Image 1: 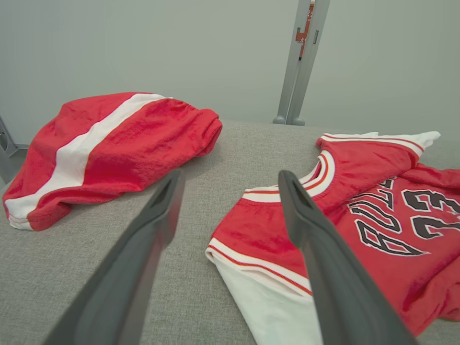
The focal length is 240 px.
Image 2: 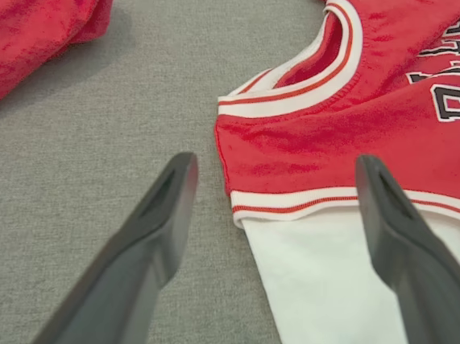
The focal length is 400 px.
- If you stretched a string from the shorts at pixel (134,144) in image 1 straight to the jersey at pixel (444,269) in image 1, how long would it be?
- About 0.338 metres apart.
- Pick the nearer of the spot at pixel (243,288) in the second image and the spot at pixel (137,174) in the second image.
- The spot at pixel (243,288) in the second image is in front.
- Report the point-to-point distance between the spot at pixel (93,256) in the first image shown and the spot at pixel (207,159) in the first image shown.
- It comes to 0.184 metres.
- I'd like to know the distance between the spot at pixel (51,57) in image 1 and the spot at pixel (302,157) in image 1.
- ~0.789 metres
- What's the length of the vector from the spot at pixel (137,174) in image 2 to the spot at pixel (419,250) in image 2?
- About 0.192 metres apart.
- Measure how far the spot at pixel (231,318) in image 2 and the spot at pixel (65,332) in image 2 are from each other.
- Around 0.142 metres.
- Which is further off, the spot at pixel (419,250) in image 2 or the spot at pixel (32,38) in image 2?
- The spot at pixel (32,38) in image 2 is the more distant one.
